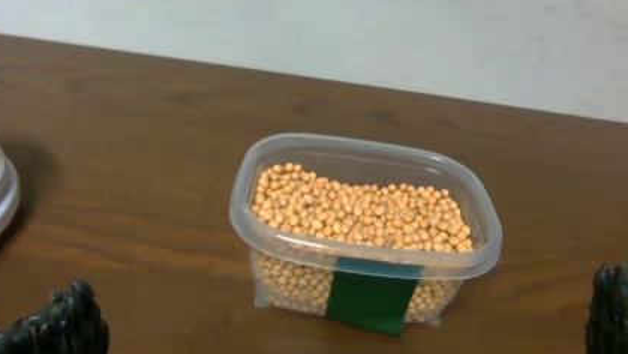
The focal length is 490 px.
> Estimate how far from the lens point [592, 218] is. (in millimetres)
That's 442mm.
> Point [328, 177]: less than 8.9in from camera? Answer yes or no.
no
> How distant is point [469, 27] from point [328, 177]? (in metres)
Around 0.348m.
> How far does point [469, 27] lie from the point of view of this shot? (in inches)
22.9in from the camera.
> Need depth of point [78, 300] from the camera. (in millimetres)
Looks like 93mm.
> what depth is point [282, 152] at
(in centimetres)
Estimated at 33.5cm.
